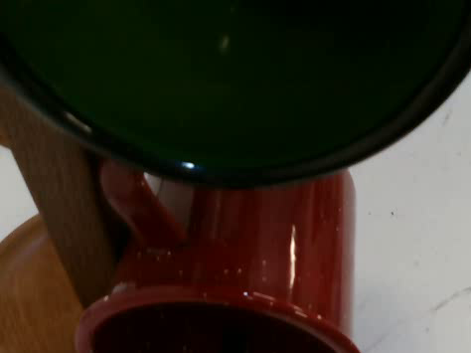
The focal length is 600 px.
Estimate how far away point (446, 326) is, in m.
0.315
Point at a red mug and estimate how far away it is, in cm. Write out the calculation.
Position in the image: (257, 264)
Edge pixels: (112, 287), (352, 298)
Span in pixels = sqrt((352 - 112)^2 + (298 - 287)^2) = 240 px
Real span: about 7.8 cm
Distance from the camera = focal length * real span / span in pixels = 600 * 7.8 / 240 = 19.5 cm
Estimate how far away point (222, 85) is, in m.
0.123
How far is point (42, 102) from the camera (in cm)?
11.4
